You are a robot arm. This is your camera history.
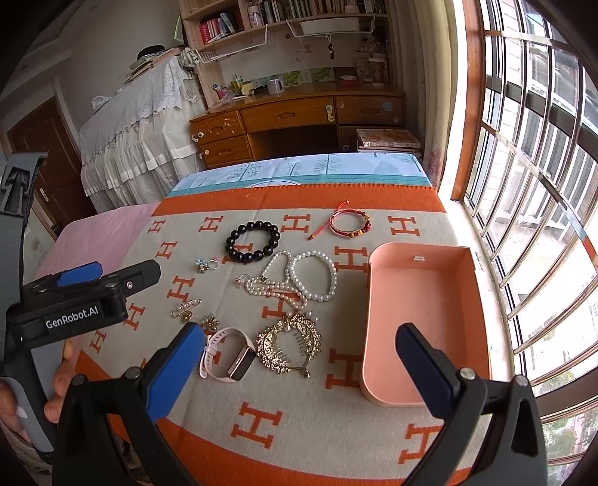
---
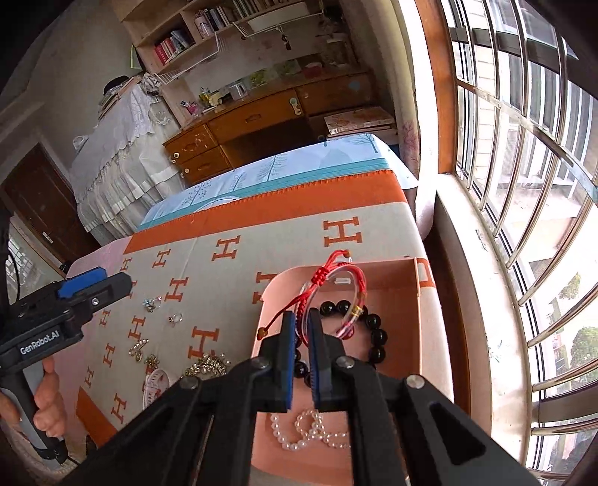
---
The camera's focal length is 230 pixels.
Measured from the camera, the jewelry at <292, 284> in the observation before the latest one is 29.9 cm away.
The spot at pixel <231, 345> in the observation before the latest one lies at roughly 25.5 cm from the camera.
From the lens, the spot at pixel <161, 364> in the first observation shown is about 6.7 cm away.
